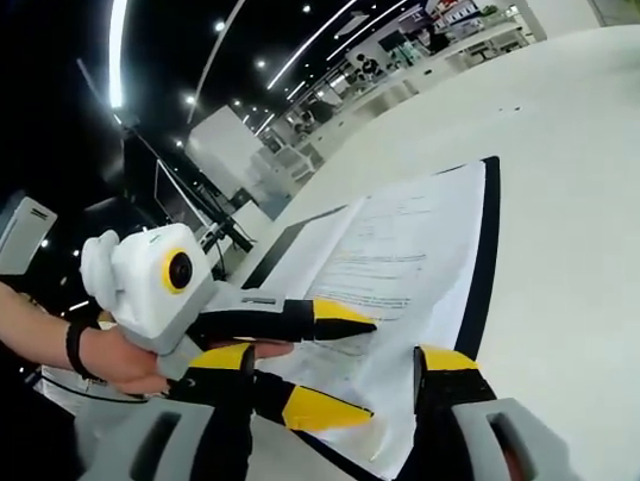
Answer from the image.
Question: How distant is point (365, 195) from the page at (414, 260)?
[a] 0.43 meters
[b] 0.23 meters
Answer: [b]

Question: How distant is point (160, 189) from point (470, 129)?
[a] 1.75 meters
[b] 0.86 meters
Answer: [b]

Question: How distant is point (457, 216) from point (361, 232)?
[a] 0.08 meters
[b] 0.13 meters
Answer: [b]

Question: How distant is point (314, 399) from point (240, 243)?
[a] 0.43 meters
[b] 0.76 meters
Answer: [b]

